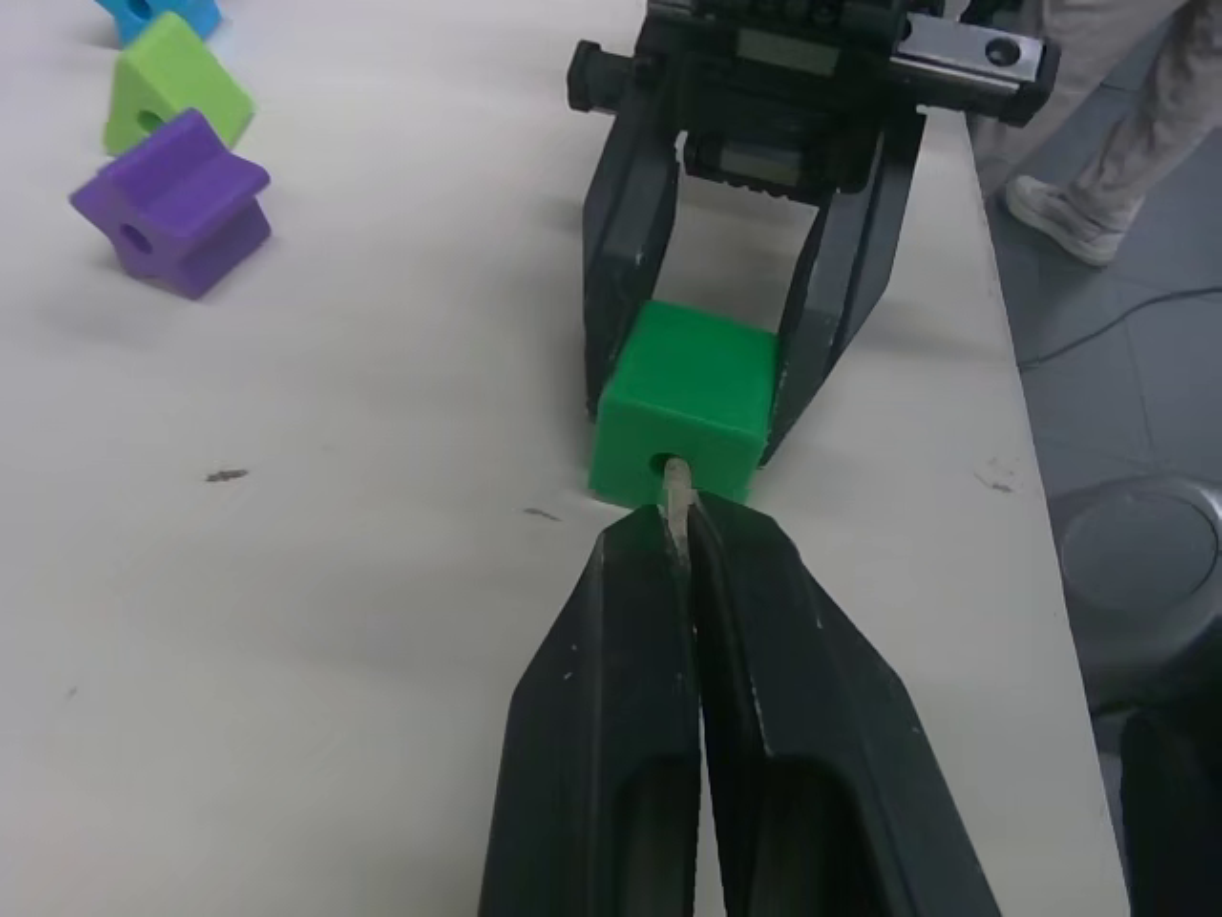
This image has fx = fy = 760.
(1) How far off is the purple block from whoever took this picture?
Solution: 163 mm
(2) I'm curious how wide the purple block is.
Solution: 36 mm
